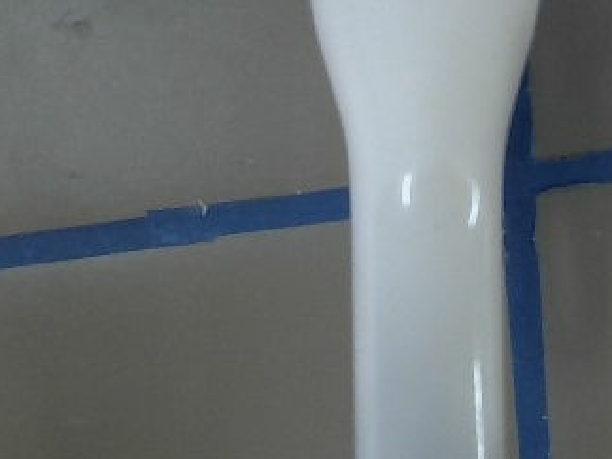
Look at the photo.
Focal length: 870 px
Question: What's the depth to point (x=595, y=216)?
[A] 13 centimeters
[B] 24 centimeters
[C] 77 centimeters
[D] 43 centimeters
Answer: B

Question: What's the depth to point (x=535, y=220)?
[A] 24 centimeters
[B] 48 centimeters
[C] 94 centimeters
Answer: A

Question: What's the depth to point (x=420, y=97)?
[A] 6 centimeters
[B] 12 centimeters
Answer: B

Question: What's the depth to point (x=87, y=356)?
[A] 26 centimeters
[B] 39 centimeters
Answer: A

Question: What's the depth to point (x=161, y=410)?
[A] 17 centimeters
[B] 45 centimeters
[C] 27 centimeters
Answer: C

